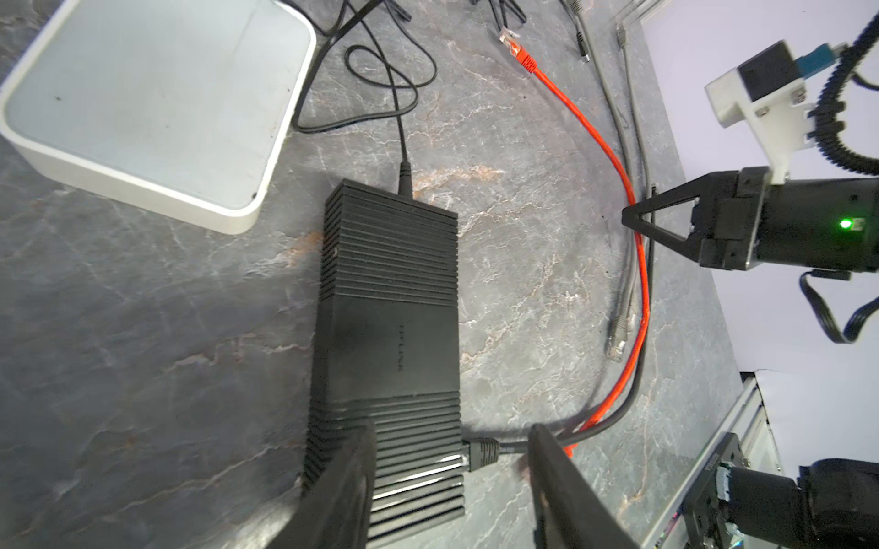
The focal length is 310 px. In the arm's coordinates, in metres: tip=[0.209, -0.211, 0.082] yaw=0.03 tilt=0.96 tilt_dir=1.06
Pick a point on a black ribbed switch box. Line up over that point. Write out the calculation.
Black ribbed switch box: at (386, 376)
Going straight down, the gripper lands at: (355, 423)
Offset right in the picture ≈ 0.002 m
Offset up in the picture ≈ 0.020 m
Picture right, in the arm's axes = (cos(yaw), sin(yaw)) = (cos(0.03), sin(0.03)) = (1.000, 0.030)
Picture up, in the arm's axes = (-sin(yaw), cos(yaw)) = (-0.030, 1.000)
Move = offset right × picture right + offset up × picture up = 0.002 × (1.000, 0.030) + 0.020 × (-0.030, 1.000) = (0.001, 0.020) m
Target = tip + move = (0.209, -0.211) + (0.001, 0.020) = (0.210, -0.191) m
Length of the move = √(0.001² + 0.020²) = 0.02002 m
Already lined up (within 0.02 m)? 0.02002 ≥ 0.02, so no
